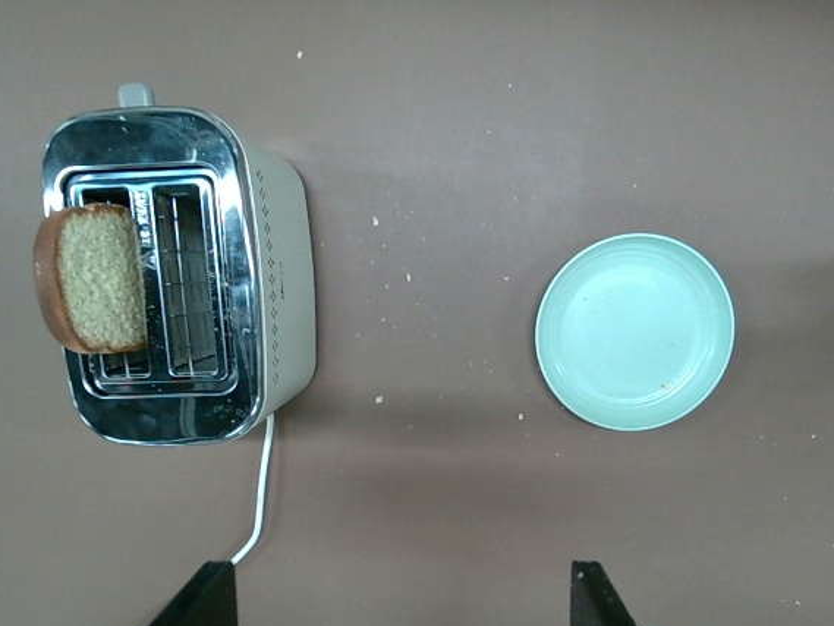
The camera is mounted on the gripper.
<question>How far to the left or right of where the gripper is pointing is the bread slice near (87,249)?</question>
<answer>23.1 centimeters left.</answer>
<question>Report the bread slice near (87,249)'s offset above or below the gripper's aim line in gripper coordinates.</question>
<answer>11.6 centimeters up.</answer>
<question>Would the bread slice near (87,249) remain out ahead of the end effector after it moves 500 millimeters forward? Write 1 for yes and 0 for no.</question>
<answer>0</answer>
